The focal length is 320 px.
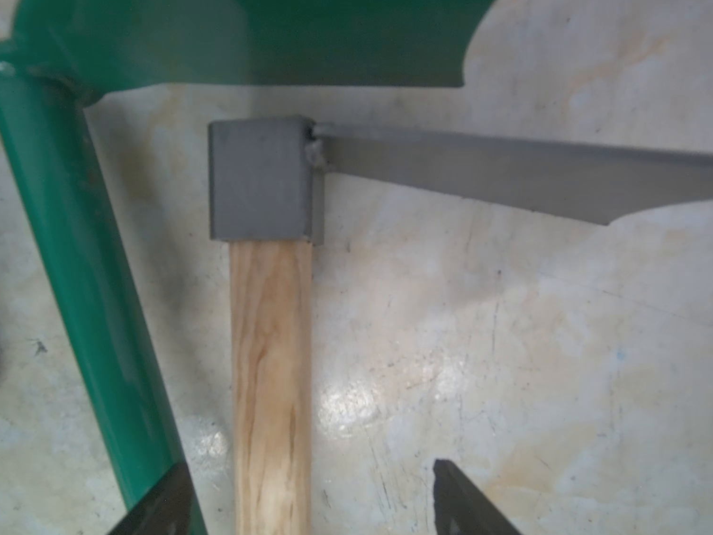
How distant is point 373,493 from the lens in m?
0.15

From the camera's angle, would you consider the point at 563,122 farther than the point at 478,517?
Yes

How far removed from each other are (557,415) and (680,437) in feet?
0.17

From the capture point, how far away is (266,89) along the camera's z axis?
0.356 ft

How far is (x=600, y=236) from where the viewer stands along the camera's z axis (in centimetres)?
12.9

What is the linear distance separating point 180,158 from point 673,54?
16.4 cm

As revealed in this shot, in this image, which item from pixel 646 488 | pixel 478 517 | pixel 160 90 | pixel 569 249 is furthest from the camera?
pixel 646 488

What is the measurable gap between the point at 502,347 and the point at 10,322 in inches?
8.22

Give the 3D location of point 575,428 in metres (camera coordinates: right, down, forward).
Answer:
(0.093, 0.065, 0.149)

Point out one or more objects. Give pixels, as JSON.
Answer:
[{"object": "small hoe", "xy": [272, 352]}]

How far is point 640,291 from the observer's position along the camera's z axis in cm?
13.5

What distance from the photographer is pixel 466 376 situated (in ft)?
0.46

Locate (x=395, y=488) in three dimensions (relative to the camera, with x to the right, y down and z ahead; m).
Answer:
(0.017, 0.098, 0.151)

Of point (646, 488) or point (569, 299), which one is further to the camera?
point (646, 488)

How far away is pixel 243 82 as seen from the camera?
0.11 m

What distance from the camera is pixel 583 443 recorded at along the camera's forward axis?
151 mm

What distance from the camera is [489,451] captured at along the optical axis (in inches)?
5.86

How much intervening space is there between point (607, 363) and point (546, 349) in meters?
0.03
